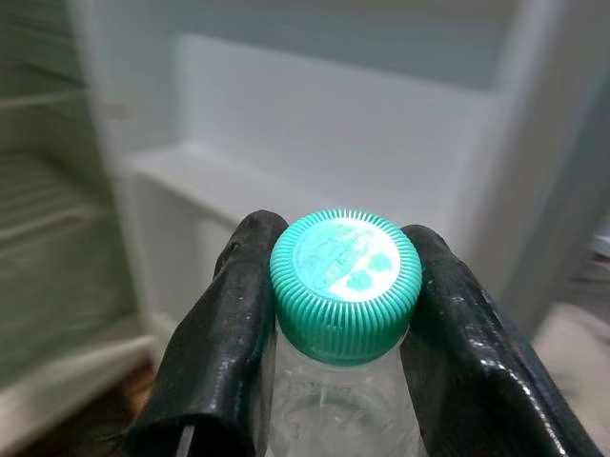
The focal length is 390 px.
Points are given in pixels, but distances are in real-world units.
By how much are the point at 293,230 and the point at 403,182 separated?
20.0 centimetres

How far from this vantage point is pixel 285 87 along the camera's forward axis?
0.302 meters

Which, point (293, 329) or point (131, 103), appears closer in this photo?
point (293, 329)

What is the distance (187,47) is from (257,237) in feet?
1.119

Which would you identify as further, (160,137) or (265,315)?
(160,137)

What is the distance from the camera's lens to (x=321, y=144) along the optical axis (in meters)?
0.299

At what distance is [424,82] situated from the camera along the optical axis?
0.232 meters

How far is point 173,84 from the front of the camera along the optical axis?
0.380 m

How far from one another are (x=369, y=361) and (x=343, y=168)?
0.754ft

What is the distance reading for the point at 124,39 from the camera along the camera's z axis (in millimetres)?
334

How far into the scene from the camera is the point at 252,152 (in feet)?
1.160

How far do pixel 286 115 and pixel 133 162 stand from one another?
0.171 m

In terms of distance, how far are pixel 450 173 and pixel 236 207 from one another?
0.169 m

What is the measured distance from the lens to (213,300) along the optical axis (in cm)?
6.4

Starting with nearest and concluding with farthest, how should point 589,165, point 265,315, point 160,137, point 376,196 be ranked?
point 265,315 → point 589,165 → point 376,196 → point 160,137

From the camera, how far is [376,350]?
0.237 feet

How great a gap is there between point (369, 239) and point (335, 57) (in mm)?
223

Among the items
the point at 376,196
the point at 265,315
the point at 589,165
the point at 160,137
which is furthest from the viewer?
the point at 160,137

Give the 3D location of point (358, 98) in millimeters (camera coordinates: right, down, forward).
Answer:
(37, -87, 265)

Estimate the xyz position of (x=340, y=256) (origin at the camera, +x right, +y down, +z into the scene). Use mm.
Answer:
(7, 6, 74)

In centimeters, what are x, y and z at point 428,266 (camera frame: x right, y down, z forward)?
(2.4, 0.8, 7.5)

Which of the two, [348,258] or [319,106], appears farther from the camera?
[319,106]

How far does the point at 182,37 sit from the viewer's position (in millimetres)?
359
